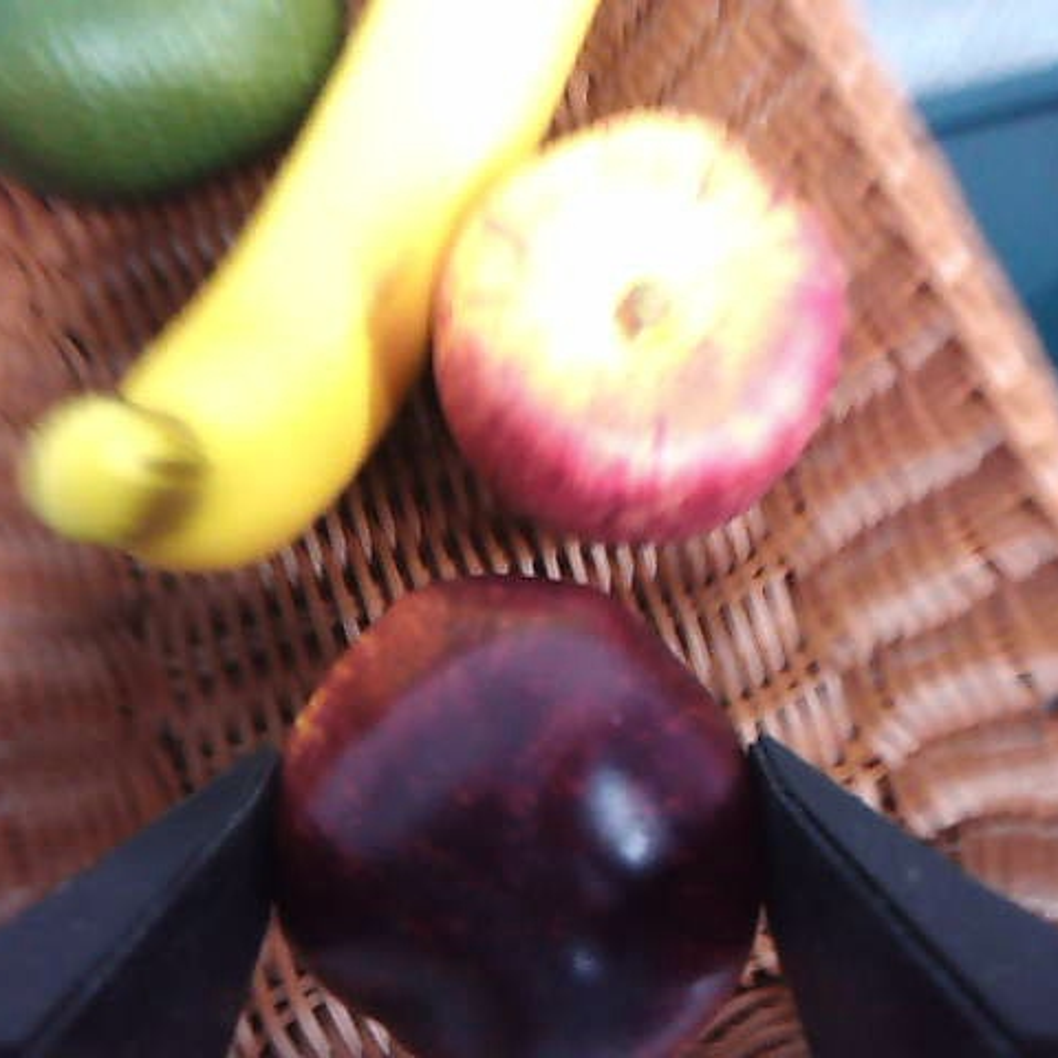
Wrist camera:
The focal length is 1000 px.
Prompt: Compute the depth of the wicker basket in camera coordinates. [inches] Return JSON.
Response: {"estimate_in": 7}

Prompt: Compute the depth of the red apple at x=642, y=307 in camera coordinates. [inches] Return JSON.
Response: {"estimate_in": 6}

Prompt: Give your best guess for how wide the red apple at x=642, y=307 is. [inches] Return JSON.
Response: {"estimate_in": 3}

